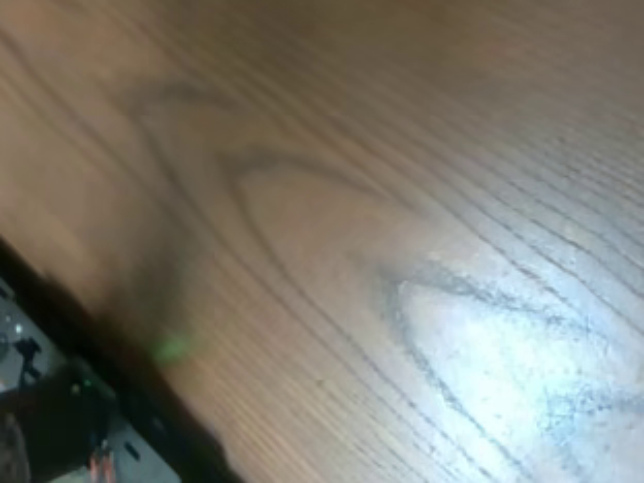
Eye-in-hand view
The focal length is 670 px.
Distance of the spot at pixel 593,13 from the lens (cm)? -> 25.2 cm
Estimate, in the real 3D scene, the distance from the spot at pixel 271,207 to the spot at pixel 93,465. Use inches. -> 8.3 in
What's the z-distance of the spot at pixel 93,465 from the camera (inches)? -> 17.0 in
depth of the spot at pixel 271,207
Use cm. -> 36.1 cm
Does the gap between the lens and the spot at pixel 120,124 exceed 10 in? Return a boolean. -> true
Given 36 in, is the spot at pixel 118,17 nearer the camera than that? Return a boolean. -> true
